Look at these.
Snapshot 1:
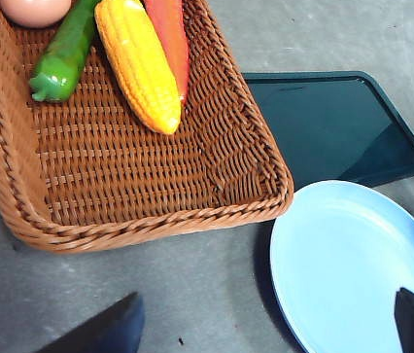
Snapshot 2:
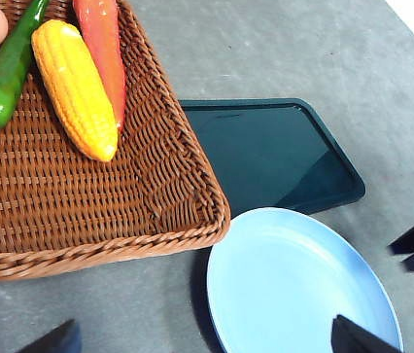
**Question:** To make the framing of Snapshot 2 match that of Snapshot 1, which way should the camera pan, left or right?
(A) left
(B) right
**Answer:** (A)

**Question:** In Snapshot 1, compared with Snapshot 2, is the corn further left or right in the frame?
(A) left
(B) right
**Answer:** (B)

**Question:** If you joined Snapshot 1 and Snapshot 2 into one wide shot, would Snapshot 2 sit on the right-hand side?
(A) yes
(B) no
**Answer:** (A)

